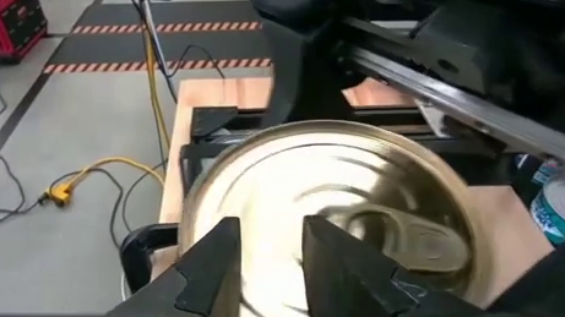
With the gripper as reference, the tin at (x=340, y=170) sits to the right.
